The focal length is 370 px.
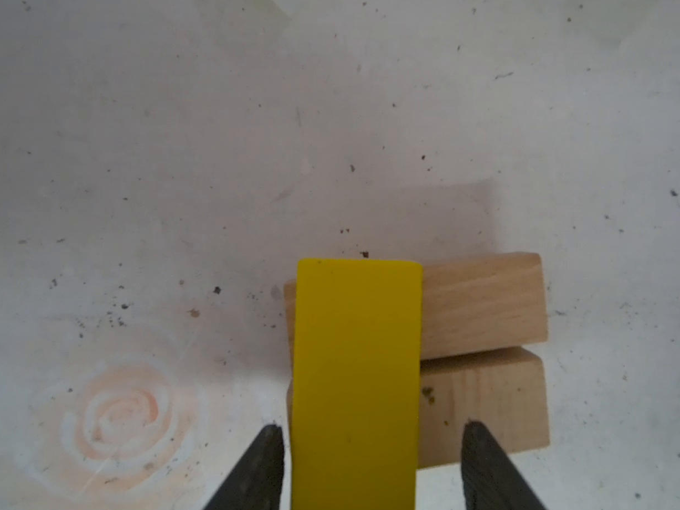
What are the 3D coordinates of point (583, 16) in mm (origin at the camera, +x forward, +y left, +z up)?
(131, -94, 86)

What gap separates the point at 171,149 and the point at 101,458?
97 millimetres

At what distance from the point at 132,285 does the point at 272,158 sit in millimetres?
61

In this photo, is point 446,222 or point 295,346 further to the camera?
point 446,222

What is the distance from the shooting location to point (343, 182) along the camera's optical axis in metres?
0.132

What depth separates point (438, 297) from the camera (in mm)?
104

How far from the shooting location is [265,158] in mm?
131

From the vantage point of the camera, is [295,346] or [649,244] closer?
[295,346]

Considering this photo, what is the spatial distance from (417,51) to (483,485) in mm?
126

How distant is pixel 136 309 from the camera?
132mm

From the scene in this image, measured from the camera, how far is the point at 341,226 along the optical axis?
132 mm

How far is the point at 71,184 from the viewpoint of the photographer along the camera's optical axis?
0.130m

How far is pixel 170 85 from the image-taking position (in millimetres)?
130

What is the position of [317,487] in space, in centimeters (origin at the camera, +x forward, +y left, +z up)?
(9.0, 0.5, -5.0)

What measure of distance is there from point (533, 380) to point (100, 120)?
0.514 feet

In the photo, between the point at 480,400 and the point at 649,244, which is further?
the point at 649,244

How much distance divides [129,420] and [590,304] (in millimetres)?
168

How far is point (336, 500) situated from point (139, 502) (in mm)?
82

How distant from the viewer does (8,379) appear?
132 millimetres

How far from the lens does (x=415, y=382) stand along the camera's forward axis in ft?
0.294

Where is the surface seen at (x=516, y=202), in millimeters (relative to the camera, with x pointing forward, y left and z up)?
(133, -66, 18)
